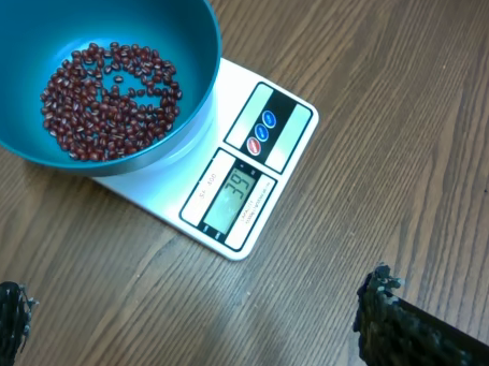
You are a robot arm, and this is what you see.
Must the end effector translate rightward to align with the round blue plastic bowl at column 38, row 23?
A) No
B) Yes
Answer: A)
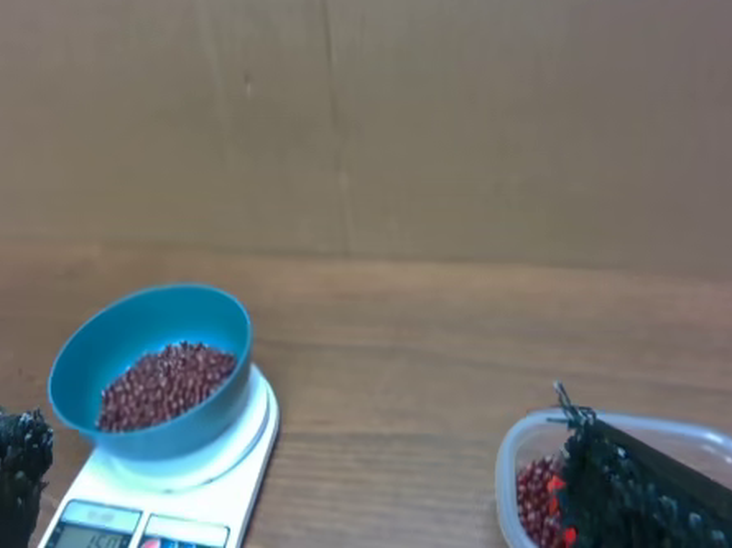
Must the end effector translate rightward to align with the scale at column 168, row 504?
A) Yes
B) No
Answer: B)
